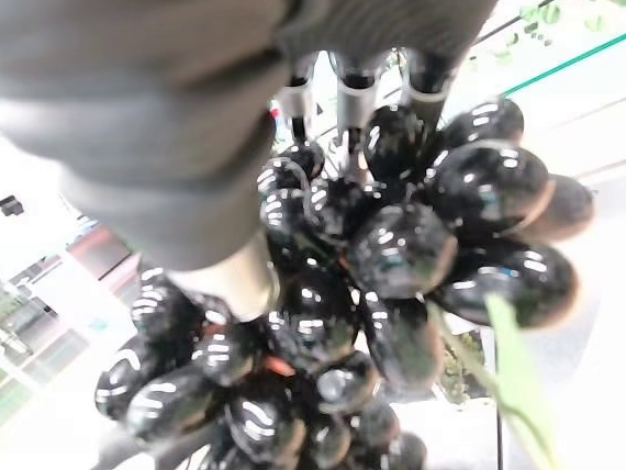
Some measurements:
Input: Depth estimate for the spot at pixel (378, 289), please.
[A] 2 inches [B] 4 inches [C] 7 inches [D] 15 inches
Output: [B] 4 inches
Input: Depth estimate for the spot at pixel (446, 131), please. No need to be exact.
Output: 4 inches
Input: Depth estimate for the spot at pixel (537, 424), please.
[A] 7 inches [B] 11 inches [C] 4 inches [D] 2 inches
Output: [C] 4 inches
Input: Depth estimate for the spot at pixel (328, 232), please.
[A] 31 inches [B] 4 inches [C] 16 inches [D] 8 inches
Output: [B] 4 inches
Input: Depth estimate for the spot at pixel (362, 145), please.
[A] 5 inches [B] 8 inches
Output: [A] 5 inches
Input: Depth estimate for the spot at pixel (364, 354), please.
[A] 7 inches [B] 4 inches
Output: [B] 4 inches
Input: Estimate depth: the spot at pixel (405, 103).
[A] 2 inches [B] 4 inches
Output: [B] 4 inches
